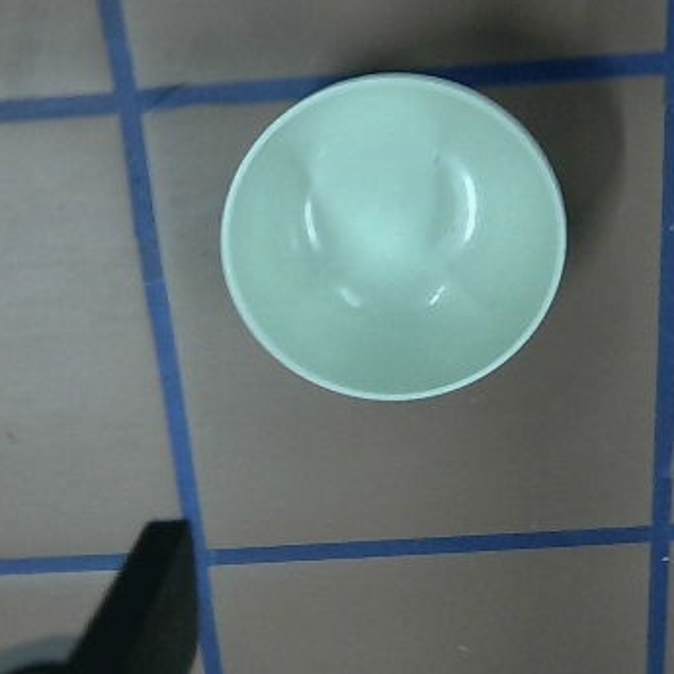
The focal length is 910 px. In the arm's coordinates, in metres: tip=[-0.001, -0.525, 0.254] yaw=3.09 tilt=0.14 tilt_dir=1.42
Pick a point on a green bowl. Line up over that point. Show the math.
Green bowl: at (391, 225)
Where the gripper would land: (433, 197)
Gap right in the picture ≈ -0.019 m
Gap up in the picture ≈ -0.013 m
Picture right, in the arm's axes = (cos(yaw), sin(yaw)) = (cos(3.09), sin(3.09)) = (-0.999, 0.052)
Picture up, in the arm's axes = (-sin(yaw), cos(yaw)) = (-0.052, -0.999)
Move = gap right * picture right + gap up * picture up = -0.019 * (-0.999, 0.052) + (-0.013) * (-0.052, -0.999) = (0.020, 0.012) m
Goal = tip + move = (-0.001, -0.525) + (0.020, 0.012) = (0.019, -0.513) m
Length of the move = sqrt(0.020^2 + 0.012^2) = 0.023 m
Already lined up (within 0.02 m)? 0.023 >= 0.02, so no
